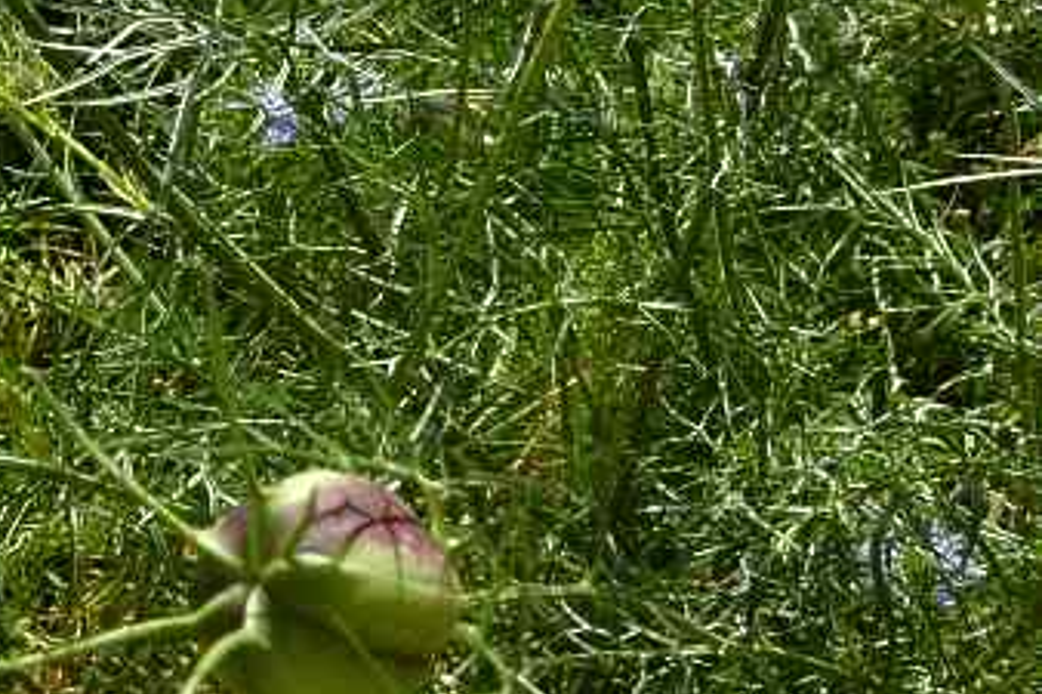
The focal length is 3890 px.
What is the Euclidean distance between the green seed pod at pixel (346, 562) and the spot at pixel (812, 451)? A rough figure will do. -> 6 inches
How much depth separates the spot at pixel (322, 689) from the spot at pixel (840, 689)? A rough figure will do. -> 5 inches
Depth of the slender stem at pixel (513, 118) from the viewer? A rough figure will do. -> 18 inches
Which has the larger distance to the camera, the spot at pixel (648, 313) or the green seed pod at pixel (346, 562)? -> the spot at pixel (648, 313)
